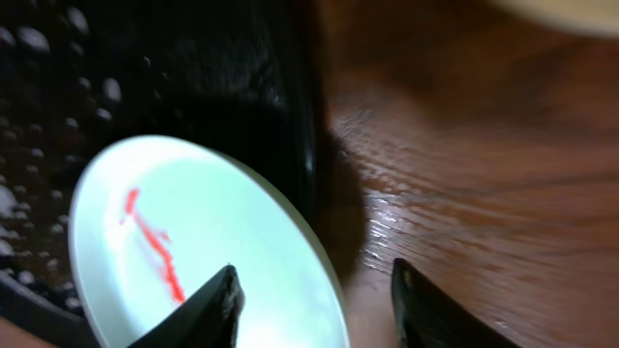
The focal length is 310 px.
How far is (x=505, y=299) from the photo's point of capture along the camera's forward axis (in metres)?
0.157

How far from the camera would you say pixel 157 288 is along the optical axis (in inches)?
7.67

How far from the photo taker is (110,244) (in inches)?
7.66

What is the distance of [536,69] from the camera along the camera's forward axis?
0.119 m

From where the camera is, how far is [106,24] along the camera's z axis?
0.152 meters

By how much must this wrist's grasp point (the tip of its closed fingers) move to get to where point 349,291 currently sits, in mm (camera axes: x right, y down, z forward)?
(25, 34, 86)

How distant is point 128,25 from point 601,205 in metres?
0.226

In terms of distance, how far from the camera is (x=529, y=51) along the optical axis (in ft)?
0.386

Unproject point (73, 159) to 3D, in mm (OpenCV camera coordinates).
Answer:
(-143, -8, 190)

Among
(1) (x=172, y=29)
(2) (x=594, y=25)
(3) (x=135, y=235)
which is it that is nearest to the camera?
(2) (x=594, y=25)

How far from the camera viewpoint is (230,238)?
160 mm

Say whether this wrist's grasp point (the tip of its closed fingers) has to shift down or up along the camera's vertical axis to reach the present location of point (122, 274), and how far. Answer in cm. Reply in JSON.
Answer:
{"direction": "down", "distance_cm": 3.1}

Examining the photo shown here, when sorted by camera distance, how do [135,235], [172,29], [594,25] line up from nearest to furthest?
[594,25], [172,29], [135,235]

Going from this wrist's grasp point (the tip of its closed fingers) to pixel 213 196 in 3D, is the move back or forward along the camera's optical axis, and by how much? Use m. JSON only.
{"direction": "forward", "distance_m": 0.061}

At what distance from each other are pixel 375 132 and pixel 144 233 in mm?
144

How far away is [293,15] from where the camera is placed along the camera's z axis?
0.135 m

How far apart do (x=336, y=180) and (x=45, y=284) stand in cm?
25.9

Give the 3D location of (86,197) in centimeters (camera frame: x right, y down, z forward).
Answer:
(-12.8, 1.4, 18.1)

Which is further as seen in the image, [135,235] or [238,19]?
[135,235]

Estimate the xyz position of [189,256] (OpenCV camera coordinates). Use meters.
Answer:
(-0.067, 0.048, 0.177)

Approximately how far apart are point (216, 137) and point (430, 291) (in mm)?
123

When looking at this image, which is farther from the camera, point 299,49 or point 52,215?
point 52,215

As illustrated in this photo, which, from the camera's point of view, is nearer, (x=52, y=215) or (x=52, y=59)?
(x=52, y=59)

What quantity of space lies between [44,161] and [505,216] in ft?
0.872

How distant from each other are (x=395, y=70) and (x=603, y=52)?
0.236 ft

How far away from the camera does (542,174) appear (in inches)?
5.19

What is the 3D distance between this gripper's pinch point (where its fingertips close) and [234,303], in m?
0.021
